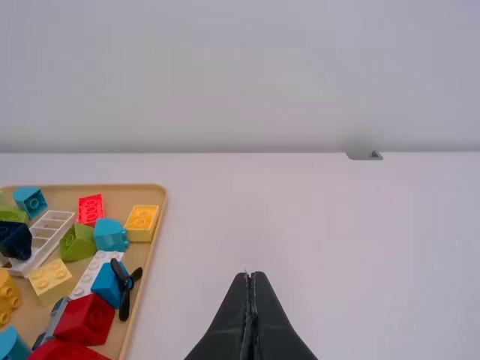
Query: sideways offset the tan tray at pixel (140, 254) vs gripper
A rough figure will do. Don't use digits.
Result: Five inches to the left.
Query: How far forward must the end effector still travel before its fingertips come level with the tan tray at pixel (140, 254)? A rough figure will do. Don't use digits.
Result: Eight inches.
